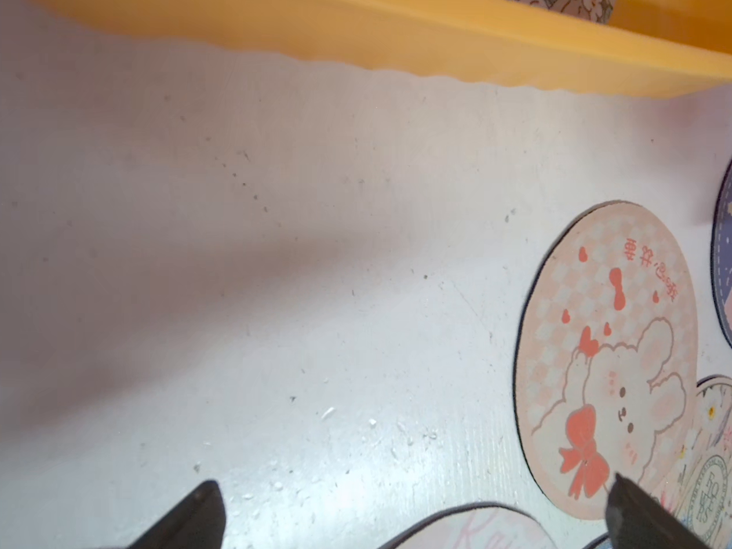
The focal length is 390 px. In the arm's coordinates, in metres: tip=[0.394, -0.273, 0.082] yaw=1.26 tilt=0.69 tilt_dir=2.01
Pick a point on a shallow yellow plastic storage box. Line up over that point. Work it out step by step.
Shallow yellow plastic storage box: at (720, 10)
Spot straight below the gripper: (324, 422)
Error right in the image: about 0.220 m
Error up in the image: about 0.194 m
Image right, in the arm's axes = (cos(yaw), sin(yaw)) = (cos(1.26), sin(1.26)) = (0.306, 0.952)
Image up, in the arm's axes = (-sin(yaw), cos(yaw)) = (-0.952, 0.306)
Move = error right * image right + error up * image up = 0.220 * (0.306, 0.952) + 0.194 * (-0.952, 0.306) = (-0.117, 0.269) m
Target = tip + move = (0.394, -0.273) + (-0.117, 0.269) = (0.277, -0.004) m
Distance to move = sqrt((-0.117)^2 + 0.269^2) = 0.293 m
Lined up before moving (within 0.02 m)? 0.293 >= 0.02, so no
